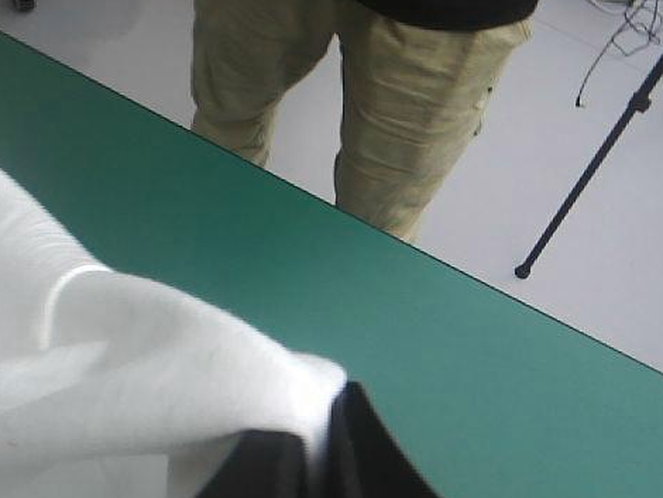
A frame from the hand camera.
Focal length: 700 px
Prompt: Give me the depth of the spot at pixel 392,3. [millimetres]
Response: About 637mm.

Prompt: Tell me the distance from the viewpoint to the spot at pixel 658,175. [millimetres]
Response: The depth is 1911mm.

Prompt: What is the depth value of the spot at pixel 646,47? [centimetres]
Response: 220.9cm or so.

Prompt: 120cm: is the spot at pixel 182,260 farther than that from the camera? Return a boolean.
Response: false

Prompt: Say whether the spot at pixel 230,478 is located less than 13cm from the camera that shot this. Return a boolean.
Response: true

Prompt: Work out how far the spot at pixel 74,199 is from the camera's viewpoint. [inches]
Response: Roughly 20.7in from the viewpoint.

